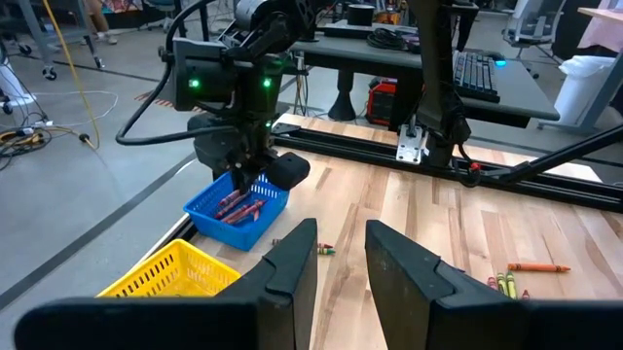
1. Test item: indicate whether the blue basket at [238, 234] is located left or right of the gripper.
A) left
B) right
A
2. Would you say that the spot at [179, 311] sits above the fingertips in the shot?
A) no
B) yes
A
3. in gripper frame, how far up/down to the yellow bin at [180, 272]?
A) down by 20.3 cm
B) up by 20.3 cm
A
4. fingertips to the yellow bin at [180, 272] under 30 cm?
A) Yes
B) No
B
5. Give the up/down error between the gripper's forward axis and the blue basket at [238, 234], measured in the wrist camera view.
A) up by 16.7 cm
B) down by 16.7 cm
B
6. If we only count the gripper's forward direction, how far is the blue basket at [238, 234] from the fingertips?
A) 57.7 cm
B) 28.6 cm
B
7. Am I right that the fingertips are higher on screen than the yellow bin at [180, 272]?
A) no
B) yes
B
